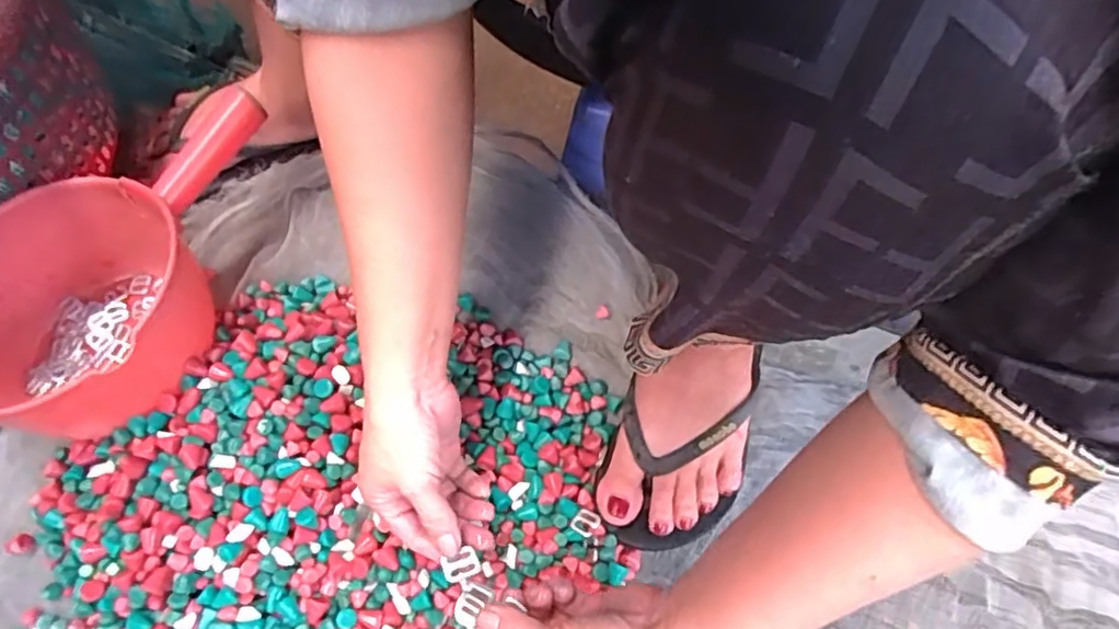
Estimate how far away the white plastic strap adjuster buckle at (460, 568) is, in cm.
40.8
